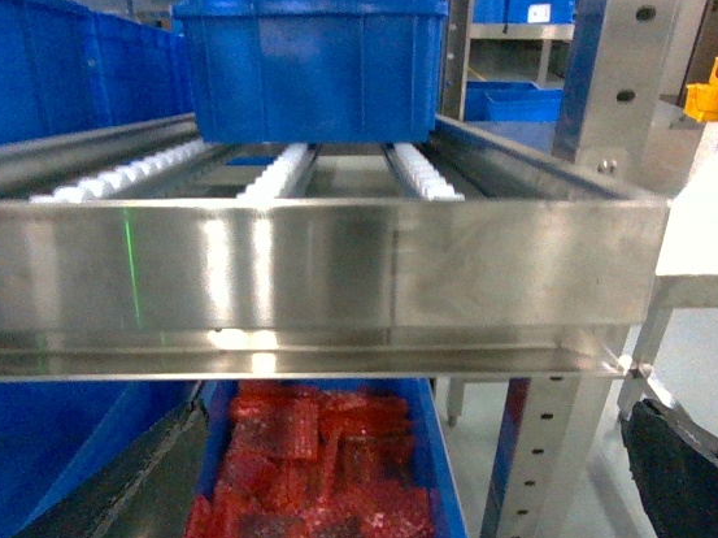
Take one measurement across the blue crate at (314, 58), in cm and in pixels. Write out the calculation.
Physical size ~ 31.9 cm
Edge pixels: (190, 58), (438, 58)
Size in pixels = 438 - 190 = 248 px
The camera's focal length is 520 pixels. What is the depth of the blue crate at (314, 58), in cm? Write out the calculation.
Distance = focal length * physical size / size in pixels = 520 * 31.9 / 248 = 66.9 cm
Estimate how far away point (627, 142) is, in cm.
36.0
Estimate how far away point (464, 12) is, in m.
0.896
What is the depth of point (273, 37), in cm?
65.6
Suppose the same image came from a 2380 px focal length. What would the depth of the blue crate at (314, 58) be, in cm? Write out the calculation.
Distance = focal length * physical size / size in pixels = 2380 * 31.9 / 248 = 306.1 cm
